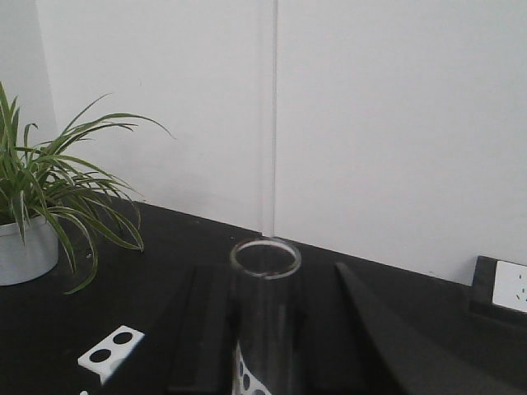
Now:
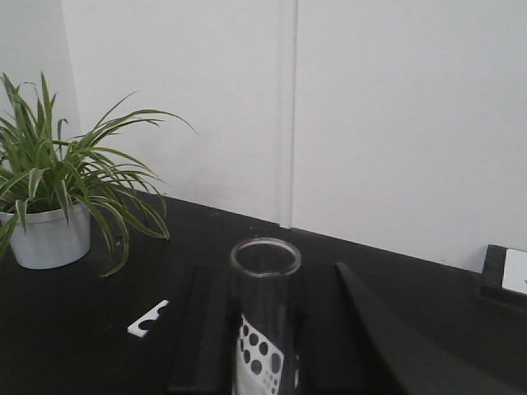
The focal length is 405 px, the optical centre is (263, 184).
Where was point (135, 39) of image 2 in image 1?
[109, 39]
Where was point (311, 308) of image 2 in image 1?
on the gripper
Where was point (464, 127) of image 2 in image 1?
[451, 132]
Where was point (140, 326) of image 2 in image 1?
[92, 356]
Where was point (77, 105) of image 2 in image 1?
[51, 108]
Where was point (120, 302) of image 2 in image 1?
[84, 323]
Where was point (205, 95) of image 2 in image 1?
[182, 98]
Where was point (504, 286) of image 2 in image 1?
[494, 301]
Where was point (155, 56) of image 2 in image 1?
[129, 56]
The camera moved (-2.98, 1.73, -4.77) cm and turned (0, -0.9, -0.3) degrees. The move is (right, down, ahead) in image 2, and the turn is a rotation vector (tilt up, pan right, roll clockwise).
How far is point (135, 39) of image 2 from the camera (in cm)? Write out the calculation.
Match in image 1: (109, 39)
Lens distortion: small
With the camera's turn undone = (109, 39) rotated by (0, 0.9, 0.3) degrees = (117, 39)
Shift in x = 117 - 135 = -18 px
Pixels from centre = 117 - 263 = -146 px
Depth = (focal length * move right - pixels from centre * move ahead) / shift = (405 * (-2.98) - (-146) * (-4.77)) / (-18) = (-1206.9 - 696.42) / (-18) = -1903.32 / (-18) = 105.7 cm
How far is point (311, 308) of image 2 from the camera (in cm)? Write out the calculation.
Match in image 1: it moves with the camera, so can't triangulate
Estimated depth ≈ 9.2 cm
